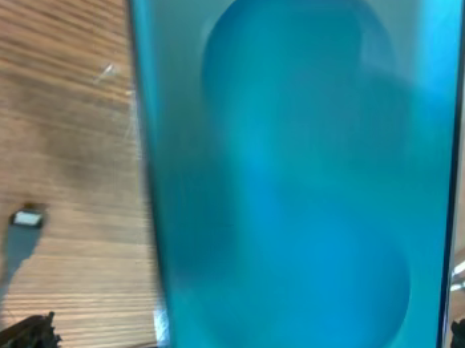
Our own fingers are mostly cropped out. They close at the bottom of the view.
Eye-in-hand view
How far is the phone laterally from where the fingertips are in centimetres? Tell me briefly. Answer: Looks like 0.7 cm right.
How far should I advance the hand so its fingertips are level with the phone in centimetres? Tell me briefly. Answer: 1.2 cm from the fingertips.
